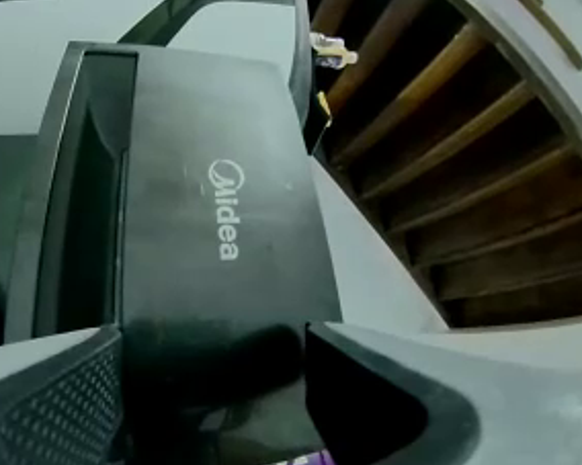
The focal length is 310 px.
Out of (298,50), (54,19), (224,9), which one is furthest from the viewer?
(298,50)

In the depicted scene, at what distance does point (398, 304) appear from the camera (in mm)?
2031

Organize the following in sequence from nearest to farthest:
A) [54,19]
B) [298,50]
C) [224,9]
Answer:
[54,19], [224,9], [298,50]

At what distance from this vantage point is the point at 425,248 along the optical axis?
75.66 inches

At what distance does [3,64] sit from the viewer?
0.916 feet

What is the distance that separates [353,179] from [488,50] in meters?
1.139

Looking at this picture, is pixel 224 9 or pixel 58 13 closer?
pixel 58 13

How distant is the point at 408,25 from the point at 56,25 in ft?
4.465

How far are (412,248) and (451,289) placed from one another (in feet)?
1.155

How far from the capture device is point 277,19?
482mm

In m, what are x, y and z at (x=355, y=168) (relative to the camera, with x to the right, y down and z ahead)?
(0.429, -0.406, 2.012)

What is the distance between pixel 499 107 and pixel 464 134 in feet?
0.678

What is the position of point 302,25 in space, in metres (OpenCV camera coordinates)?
(0.035, -0.387, 0.508)

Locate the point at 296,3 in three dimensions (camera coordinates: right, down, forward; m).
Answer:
(0.027, -0.436, 0.498)

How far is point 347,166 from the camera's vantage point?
204.9 centimetres

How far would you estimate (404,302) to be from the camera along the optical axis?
80.48 inches

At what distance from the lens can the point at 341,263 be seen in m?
1.964

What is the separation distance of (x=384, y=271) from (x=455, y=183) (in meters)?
0.757

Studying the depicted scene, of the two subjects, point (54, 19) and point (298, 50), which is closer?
point (54, 19)

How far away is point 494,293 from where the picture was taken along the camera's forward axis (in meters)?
1.778

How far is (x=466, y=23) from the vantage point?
927 millimetres

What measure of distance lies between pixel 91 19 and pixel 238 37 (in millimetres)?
250
